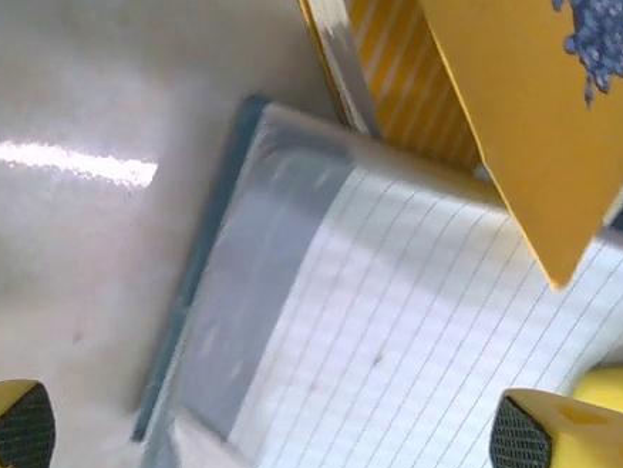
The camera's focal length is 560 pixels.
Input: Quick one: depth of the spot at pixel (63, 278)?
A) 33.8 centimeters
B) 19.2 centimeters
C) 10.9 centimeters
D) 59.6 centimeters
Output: C
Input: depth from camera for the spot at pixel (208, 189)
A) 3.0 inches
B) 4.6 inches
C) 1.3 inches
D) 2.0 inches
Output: B
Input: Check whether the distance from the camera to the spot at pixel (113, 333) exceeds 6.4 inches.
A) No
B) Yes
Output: A
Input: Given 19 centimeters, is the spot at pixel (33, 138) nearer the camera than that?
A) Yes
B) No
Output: A
